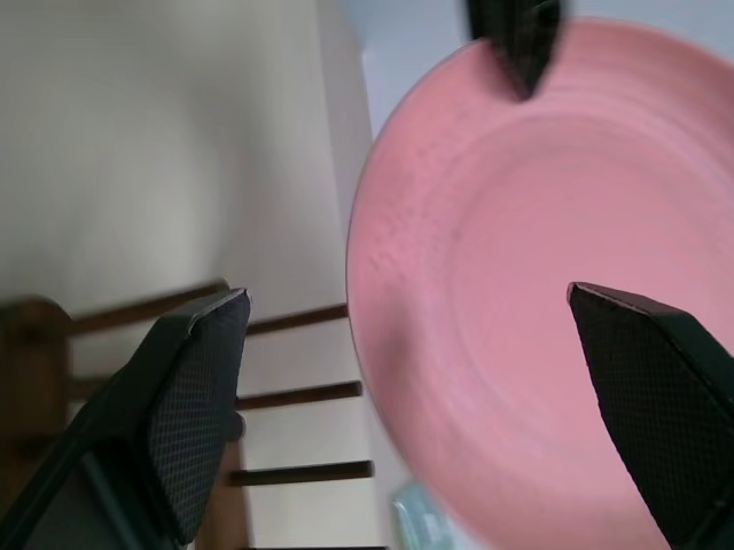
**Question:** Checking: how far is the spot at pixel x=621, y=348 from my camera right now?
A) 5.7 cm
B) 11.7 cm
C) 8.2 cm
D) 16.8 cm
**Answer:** C) 8.2 cm

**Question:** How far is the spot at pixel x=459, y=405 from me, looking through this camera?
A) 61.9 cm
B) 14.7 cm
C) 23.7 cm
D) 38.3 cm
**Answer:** B) 14.7 cm

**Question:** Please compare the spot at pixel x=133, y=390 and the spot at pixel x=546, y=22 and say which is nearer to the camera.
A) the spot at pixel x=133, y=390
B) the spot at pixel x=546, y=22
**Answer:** A) the spot at pixel x=133, y=390

